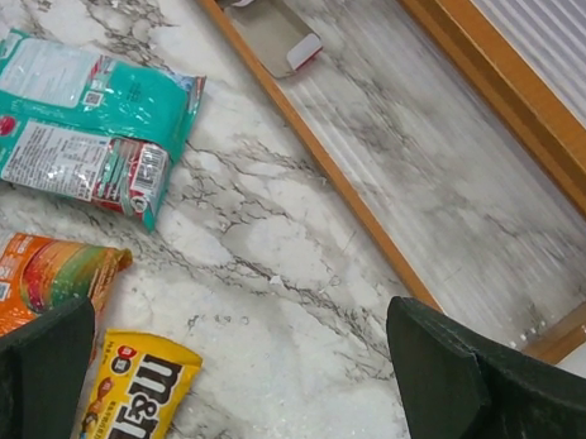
Q: How much distance separates the camera from the surface at (191,424)?
[A] 2 inches [B] 12 inches [C] 7 inches [D] 4 inches
A: B
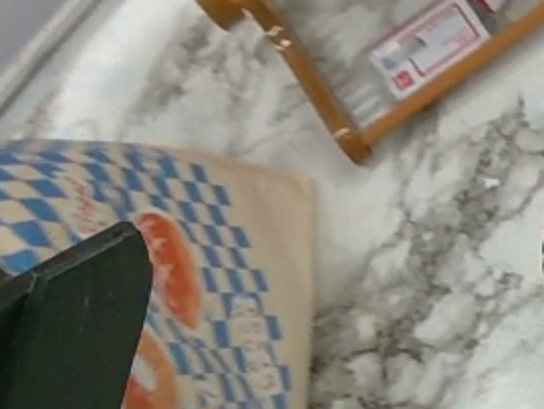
Q: How much distance separates the camera from the surface at (65,373)?
[A] 5 inches [B] 3 inches
A: A
